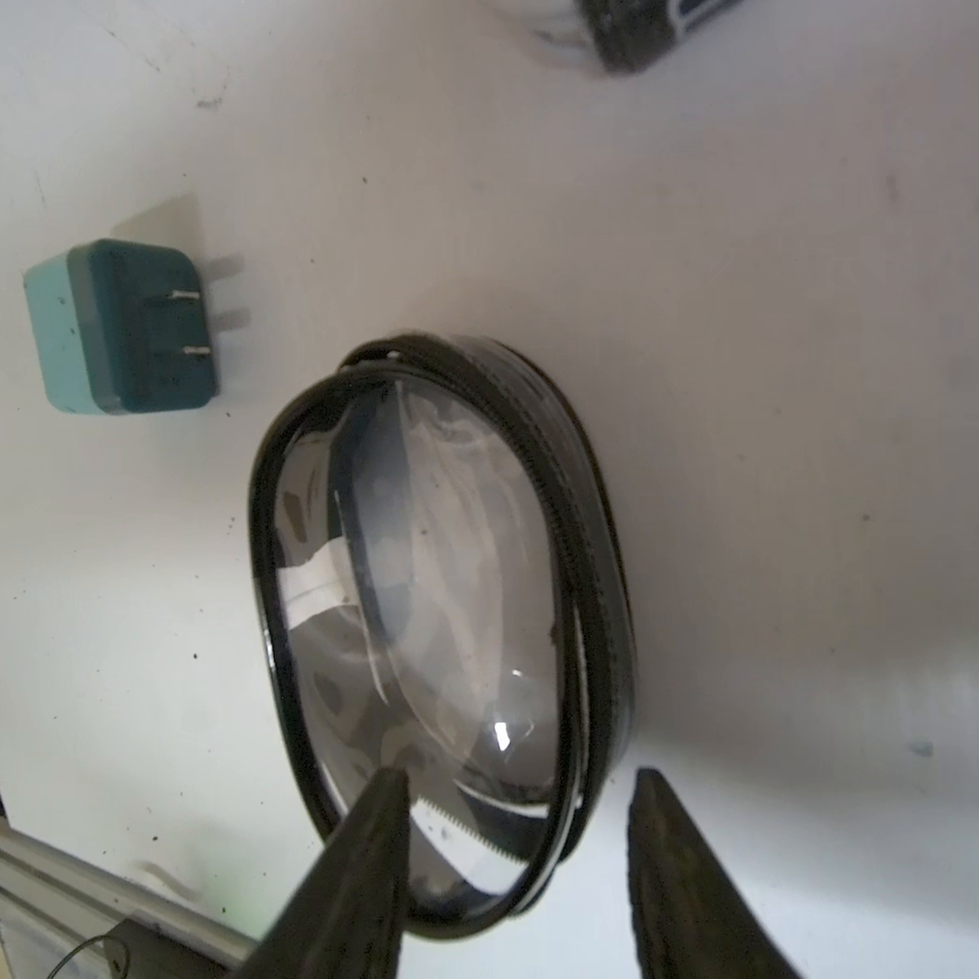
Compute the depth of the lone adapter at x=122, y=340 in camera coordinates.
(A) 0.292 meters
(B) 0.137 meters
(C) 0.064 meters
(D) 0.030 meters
(B)
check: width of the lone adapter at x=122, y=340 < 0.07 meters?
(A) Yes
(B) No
(A)
